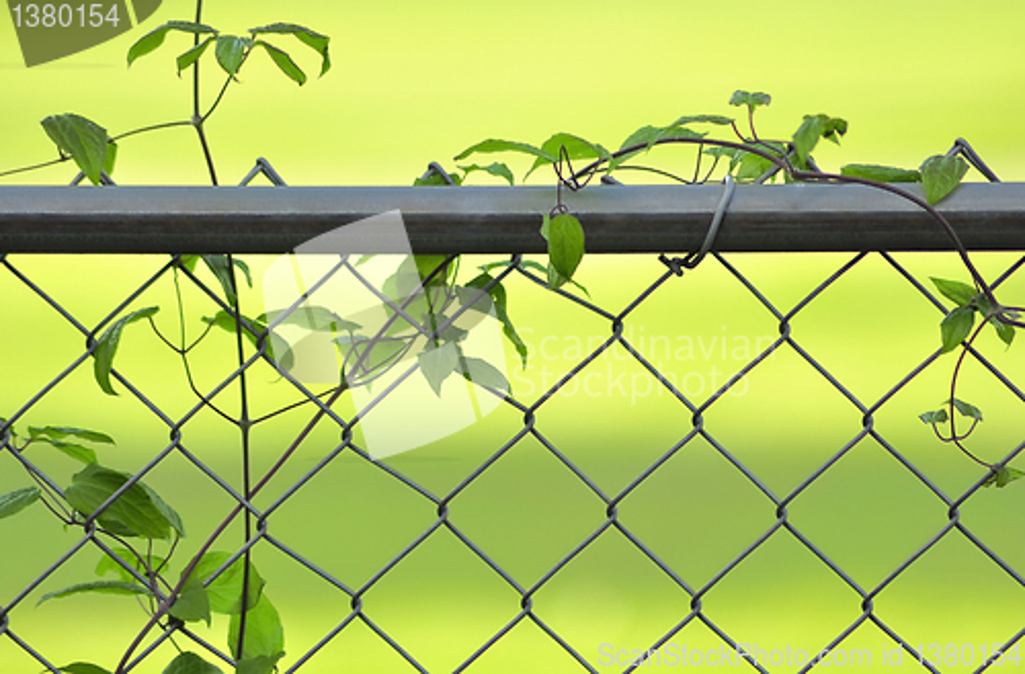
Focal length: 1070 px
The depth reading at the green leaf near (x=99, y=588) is 51.2 cm.
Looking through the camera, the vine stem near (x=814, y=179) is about 49.5 cm away.
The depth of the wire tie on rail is 46.4 cm.
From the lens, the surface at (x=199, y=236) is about 45.5 cm away.
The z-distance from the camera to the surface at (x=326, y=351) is 52.9 cm.
